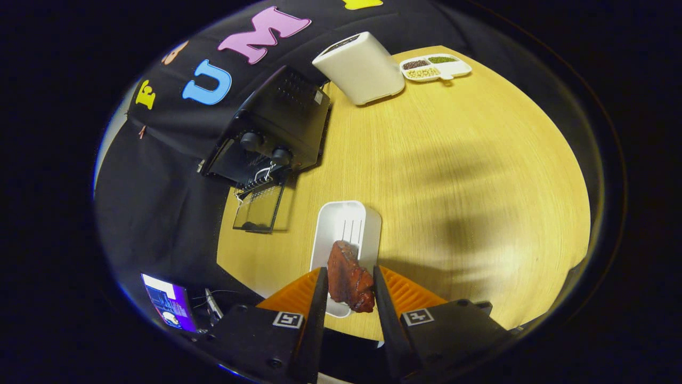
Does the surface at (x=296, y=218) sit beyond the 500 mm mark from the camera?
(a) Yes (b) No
b

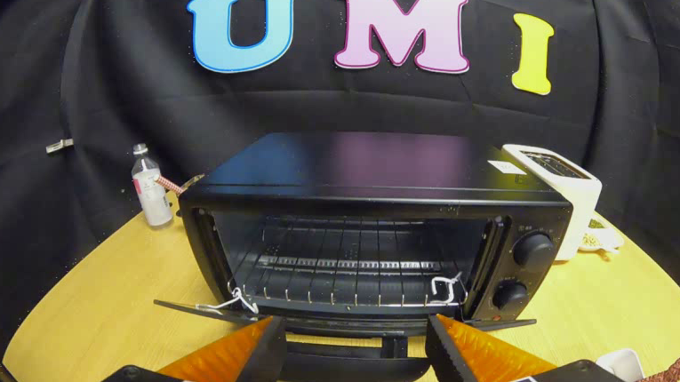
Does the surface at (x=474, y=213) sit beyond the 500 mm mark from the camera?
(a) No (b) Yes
a

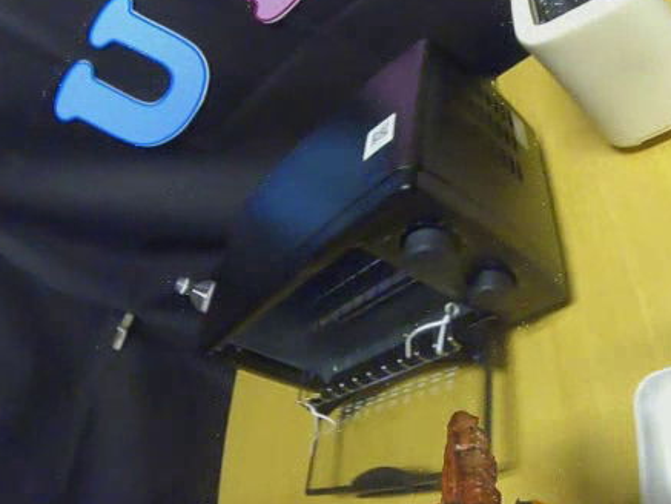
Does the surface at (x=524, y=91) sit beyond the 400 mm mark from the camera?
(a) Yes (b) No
a

